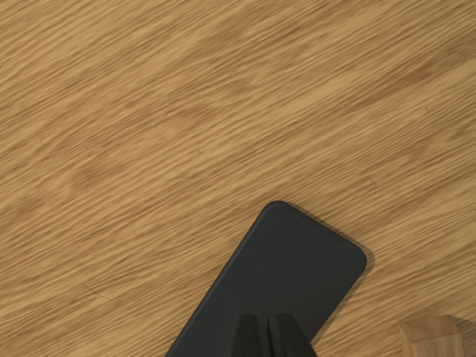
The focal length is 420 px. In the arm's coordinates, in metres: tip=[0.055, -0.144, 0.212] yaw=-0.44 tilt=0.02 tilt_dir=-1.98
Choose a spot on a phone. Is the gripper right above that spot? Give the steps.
Phone: pixel (273, 280)
Where the gripper would land: (246, 205)
Error right in the picture ≈ 0.016 m
Error up in the picture ≈ -0.043 m
Picture right, in the arm's axes = (cos(yaw), sin(yaw)) = (cos(-0.44), sin(-0.44)) = (0.905, -0.426)
Picture up, in the arm's axes = (-sin(yaw), cos(yaw)) = (0.426, 0.905)
Move = error right · picture right + error up · picture up = 0.016 · (0.905, -0.426) + (-0.043) · (0.426, 0.905) = (-0.004, -0.046) m
Target = tip + move = (0.055, -0.144) + (-0.004, -0.046) = (0.051, -0.190) m
Length of the move = √((-0.004)² + (-0.046)²) = 0.046 m
Lined up (within 0.02 m)? 0.046 ≥ 0.02, so no
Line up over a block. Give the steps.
Block: pixel (431, 338)
Where the gripper would land: (246, 205)
Error right in the picture ≈ 0.106 m
Error up in the picture ≈ -0.075 m
Picture right, in the arm's axes = (cos(yaw), sin(yaw)) = (cos(-0.44), sin(-0.44)) = (0.905, -0.426)
Picture up, in the arm's axes = (-sin(yaw), cos(yaw)) = (0.426, 0.905)
Move = error right · picture right + error up · picture up = 0.106 · (0.905, -0.426) + (-0.075) · (0.426, 0.905) = (0.064, -0.113) m
Target = tip + move = (0.055, -0.144) + (0.064, -0.113) = (0.119, -0.257) m
Length of the move = √(0.064² + (-0.113)²) = 0.130 m
Lined up to begin with (within 0.02 m)? 0.130 ≥ 0.02, so no
